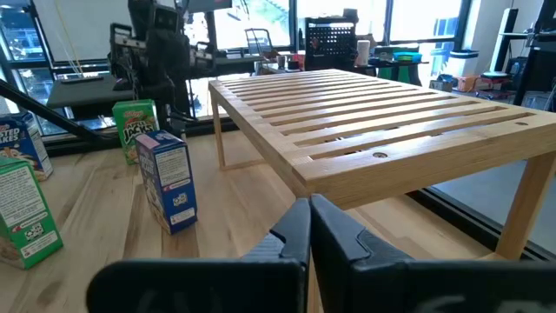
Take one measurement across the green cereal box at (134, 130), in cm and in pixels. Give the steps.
Real span: about 7.5 cm
Edges: (119, 134), (158, 126)
Span in pixels = sqrt((158 - 119)^2 + (134 - 126)^2) = 40 px
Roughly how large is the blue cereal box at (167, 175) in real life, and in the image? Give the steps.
Real span: about 13.4 cm
Edges: (158, 131), (179, 230)
Span in pixels = sqrt((179 - 158)^2 + (230 - 131)^2) = 101 px
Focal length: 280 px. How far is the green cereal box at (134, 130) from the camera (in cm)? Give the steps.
Depth = focal length * real span / span in pixels = 280 * 7.5 / 40 = 52.5 cm
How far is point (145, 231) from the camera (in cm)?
38.2
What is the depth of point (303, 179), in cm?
15.6
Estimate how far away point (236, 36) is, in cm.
336.8
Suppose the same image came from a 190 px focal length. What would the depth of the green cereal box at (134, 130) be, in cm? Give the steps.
Depth = focal length * real span / span in pixels = 190 * 7.5 / 40 = 35.6 cm
